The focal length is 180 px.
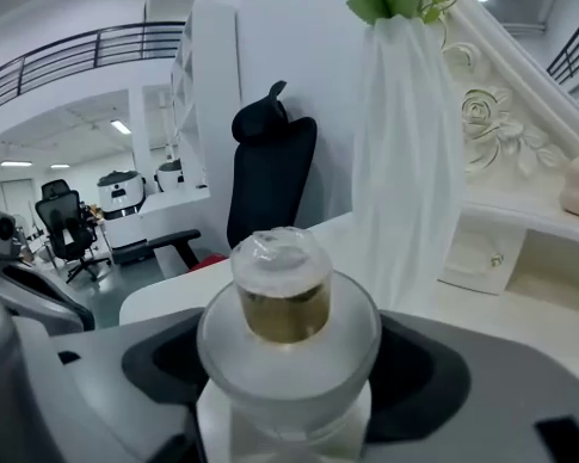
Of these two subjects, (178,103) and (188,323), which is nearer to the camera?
(188,323)

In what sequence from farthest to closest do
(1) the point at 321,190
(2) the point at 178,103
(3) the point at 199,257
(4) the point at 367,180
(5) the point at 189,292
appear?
(2) the point at 178,103 → (3) the point at 199,257 → (1) the point at 321,190 → (5) the point at 189,292 → (4) the point at 367,180

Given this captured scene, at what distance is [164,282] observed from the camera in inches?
8.26

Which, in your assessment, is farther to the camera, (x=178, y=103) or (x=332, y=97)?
(x=178, y=103)

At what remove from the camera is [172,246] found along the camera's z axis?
0.78m

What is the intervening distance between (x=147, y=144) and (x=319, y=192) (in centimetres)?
283.8

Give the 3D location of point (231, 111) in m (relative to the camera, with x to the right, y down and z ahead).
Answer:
(-0.305, -0.618, 0.798)

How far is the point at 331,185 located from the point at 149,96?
11.217ft

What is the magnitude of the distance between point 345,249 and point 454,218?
17.6 centimetres

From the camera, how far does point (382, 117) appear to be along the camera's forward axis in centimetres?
7.8

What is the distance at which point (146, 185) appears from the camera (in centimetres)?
211.3

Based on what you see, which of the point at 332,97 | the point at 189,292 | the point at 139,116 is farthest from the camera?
the point at 139,116

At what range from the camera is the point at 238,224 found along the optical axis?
74.1 cm

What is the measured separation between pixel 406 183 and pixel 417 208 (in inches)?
0.57

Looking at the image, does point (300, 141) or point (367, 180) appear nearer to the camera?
point (367, 180)

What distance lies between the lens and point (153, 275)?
1.53 metres

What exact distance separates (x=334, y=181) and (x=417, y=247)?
0.43 metres

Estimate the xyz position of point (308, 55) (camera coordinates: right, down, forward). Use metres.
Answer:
(0.058, -0.529, 0.404)

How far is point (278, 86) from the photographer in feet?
1.42

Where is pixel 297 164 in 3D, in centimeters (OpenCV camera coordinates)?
(2.2, -17.6, 45.2)

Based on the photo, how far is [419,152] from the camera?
0.07m

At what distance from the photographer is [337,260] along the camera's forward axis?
0.23m

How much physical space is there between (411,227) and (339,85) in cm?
47.0
